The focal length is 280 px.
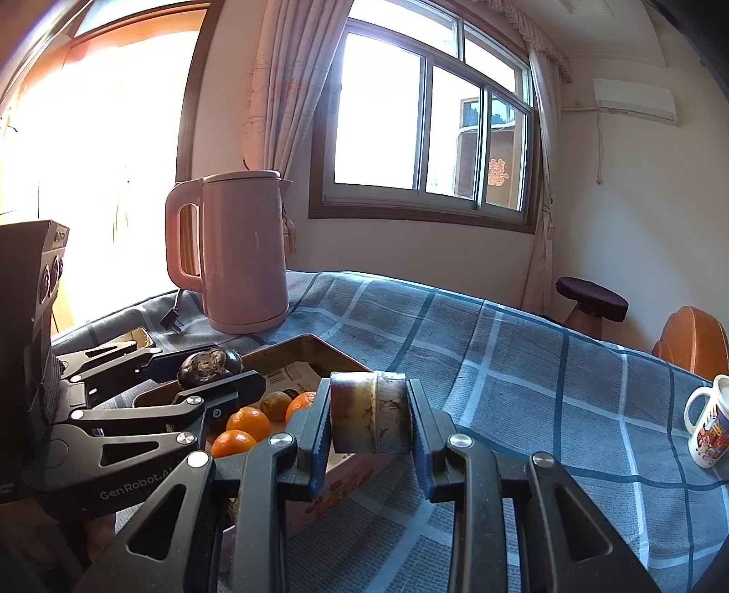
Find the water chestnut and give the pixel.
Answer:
[210, 365]

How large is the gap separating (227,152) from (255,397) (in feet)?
3.414

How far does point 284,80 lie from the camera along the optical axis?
0.707 m

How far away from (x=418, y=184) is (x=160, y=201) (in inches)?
48.35

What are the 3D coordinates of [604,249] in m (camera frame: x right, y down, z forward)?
(1.924, -0.527, 1.617)

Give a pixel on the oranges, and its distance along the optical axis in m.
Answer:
[248, 422], 0.189 m

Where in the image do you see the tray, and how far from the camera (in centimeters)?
(309, 349), 29.6 centimeters

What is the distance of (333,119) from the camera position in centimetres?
96.4

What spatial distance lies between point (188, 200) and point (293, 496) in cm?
39.6

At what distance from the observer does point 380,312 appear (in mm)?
394

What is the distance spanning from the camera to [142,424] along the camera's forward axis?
3.15 inches

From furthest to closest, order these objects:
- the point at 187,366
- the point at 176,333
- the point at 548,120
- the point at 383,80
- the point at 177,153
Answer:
the point at 548,120, the point at 383,80, the point at 177,153, the point at 176,333, the point at 187,366

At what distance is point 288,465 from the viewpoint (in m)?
0.070

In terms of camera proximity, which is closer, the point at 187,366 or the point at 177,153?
the point at 187,366

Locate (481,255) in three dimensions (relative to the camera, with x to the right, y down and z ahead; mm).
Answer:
(749, -388, 1707)

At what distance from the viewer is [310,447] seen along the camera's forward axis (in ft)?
0.246

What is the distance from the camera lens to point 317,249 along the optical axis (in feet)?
3.811

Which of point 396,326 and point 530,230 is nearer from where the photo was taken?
point 396,326

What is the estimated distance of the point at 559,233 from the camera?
6.389 feet

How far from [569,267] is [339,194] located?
203.5 cm
